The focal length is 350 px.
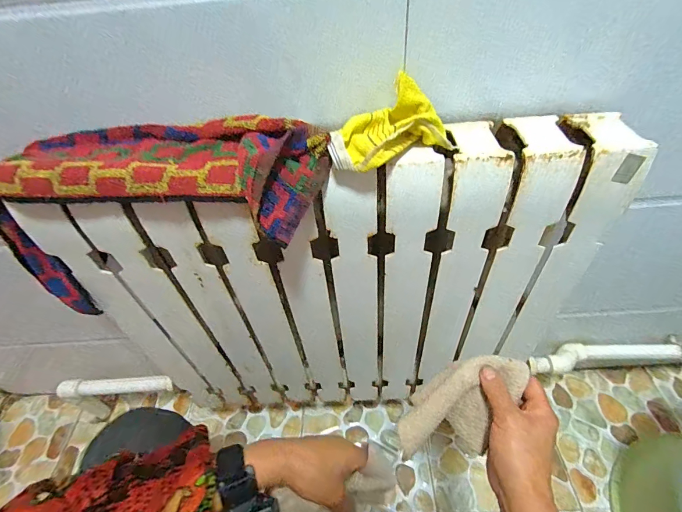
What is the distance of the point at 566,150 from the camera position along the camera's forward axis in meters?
0.351

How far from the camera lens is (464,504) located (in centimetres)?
74.3

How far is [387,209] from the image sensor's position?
0.389m

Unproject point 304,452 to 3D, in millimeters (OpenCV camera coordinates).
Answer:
(-40, 215, 388)

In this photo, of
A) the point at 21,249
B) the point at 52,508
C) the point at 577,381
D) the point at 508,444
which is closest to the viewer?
the point at 52,508

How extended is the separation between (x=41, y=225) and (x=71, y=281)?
0.100m

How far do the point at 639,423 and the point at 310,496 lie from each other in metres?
0.847

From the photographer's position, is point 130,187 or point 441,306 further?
point 441,306

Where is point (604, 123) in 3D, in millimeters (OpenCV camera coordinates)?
(285, -144, 383)

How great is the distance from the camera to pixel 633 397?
0.848 meters

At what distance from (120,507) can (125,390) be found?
542 mm

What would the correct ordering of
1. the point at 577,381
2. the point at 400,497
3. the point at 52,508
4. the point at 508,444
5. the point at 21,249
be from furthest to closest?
the point at 577,381 > the point at 400,497 > the point at 21,249 > the point at 508,444 > the point at 52,508

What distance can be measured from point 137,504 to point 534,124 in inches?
20.94

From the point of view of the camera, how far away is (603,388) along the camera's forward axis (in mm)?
869

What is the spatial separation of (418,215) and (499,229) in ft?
0.326

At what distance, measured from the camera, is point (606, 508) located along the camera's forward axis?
71.0cm

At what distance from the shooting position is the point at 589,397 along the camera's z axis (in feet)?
2.820

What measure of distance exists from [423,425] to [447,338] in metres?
0.204

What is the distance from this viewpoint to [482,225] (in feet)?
1.342

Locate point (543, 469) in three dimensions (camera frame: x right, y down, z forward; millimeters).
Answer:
(190, 200, 332)

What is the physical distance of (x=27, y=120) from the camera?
2.067 feet

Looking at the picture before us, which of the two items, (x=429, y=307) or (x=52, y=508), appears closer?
(x=52, y=508)
